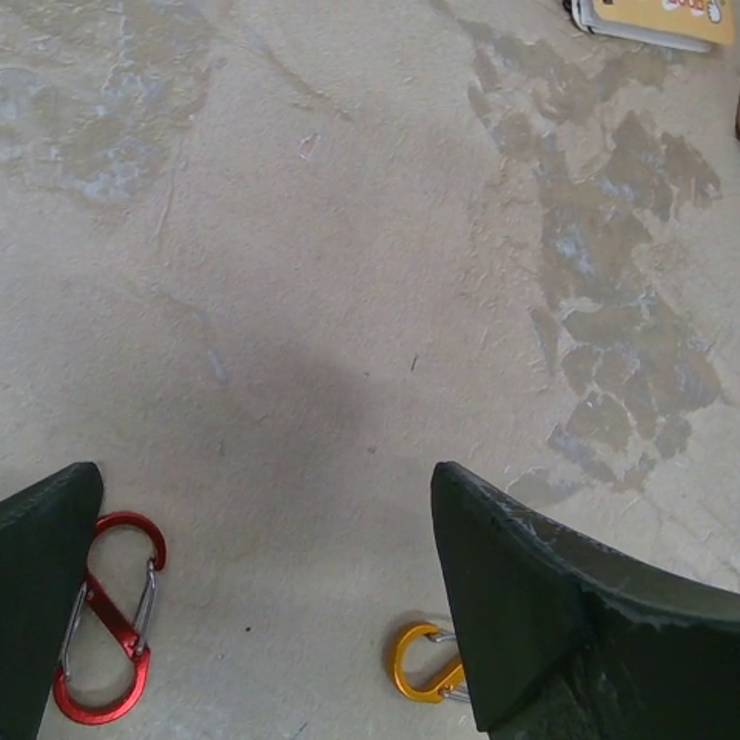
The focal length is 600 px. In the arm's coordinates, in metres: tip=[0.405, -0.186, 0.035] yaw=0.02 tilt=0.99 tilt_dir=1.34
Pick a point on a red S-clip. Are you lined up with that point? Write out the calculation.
Red S-clip: pixel (108, 615)
Spot straight below the gripper: (239, 472)
Offset right in the picture ≈ -0.035 m
Offset up in the picture ≈ -0.035 m
Picture right, in the arm's axes = (cos(yaw), sin(yaw)) = (cos(0.02), sin(0.02)) = (1.000, 0.020)
Picture up, in the arm's axes = (-sin(yaw), cos(yaw)) = (-0.020, 1.000)
Move = offset right × picture right + offset up × picture up = -0.035 × (1.000, 0.020) + (-0.035) × (-0.020, 1.000) = (-0.034, -0.036) m
Goal = tip + move = (0.405, -0.186) + (-0.034, -0.036) = (0.371, -0.222) m
Distance to move = √((-0.034)² + (-0.036)²) = 0.050 m
Lined up (within 0.02 m)? 0.050 ≥ 0.02, so no
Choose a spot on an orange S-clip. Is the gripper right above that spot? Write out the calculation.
Orange S-clip: pixel (427, 663)
Spot straight below the gripper: (239, 472)
Offset right in the picture ≈ 0.061 m
Offset up in the picture ≈ -0.059 m
Picture right, in the arm's axes = (cos(yaw), sin(yaw)) = (cos(0.02), sin(0.02)) = (1.000, 0.020)
Picture up, in the arm's axes = (-sin(yaw), cos(yaw)) = (-0.020, 1.000)
Move = offset right × picture right + offset up × picture up = 0.061 × (1.000, 0.020) + (-0.059) × (-0.020, 1.000) = (0.062, -0.058) m
Goal = tip + move = (0.405, -0.186) + (0.062, -0.058) = (0.467, -0.244) m
Distance to move = √(0.062² + (-0.058)²) = 0.085 m
Lined up (within 0.02 m)? 0.085 ≥ 0.02, so no
